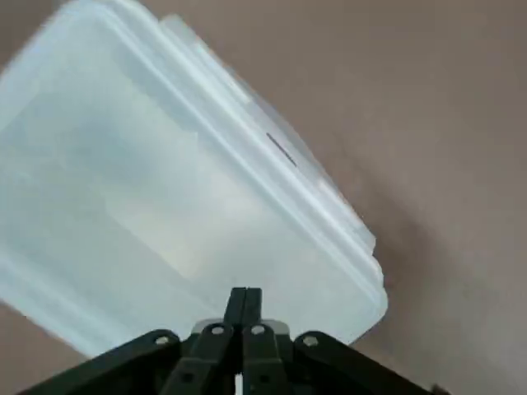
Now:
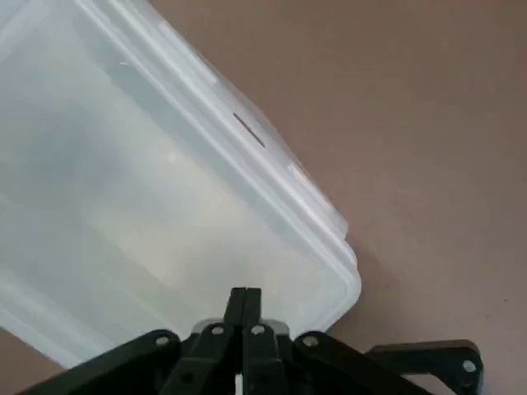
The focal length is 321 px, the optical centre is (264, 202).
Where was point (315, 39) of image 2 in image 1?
[339, 40]
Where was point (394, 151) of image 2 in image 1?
[413, 152]
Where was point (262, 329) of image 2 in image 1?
on the gripper
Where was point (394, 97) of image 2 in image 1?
[415, 99]
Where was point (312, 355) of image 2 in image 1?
on the gripper
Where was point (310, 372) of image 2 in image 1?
on the gripper
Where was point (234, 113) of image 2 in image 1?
[267, 133]
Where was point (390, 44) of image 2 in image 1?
[415, 45]
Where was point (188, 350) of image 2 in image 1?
on the gripper
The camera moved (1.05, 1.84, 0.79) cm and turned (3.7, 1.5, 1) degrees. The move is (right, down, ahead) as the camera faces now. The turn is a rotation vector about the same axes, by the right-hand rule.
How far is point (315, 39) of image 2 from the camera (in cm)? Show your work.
Match in image 1: (339, 40)
Lens distortion: small
Corrected for the turn = (339, 40) rotated by (-3.7, -1.5, -1) degrees = (326, 65)
Disparity in y = 65 - 39 = 26 px
Pixels from centre = 65 - 202 = -137 px
Depth = (focal length · move down - pixels from centre · move ahead) / disparity = (321 · 1.84 - (-137) · 0.79) / 26 = (590.64 - (-108.23)) / 26 = 698.87 / 26 = 26.9 cm
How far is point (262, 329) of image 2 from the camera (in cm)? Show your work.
Match in image 1: it moves with the camera, so can't triangulate
Depth ≈ 10.8 cm
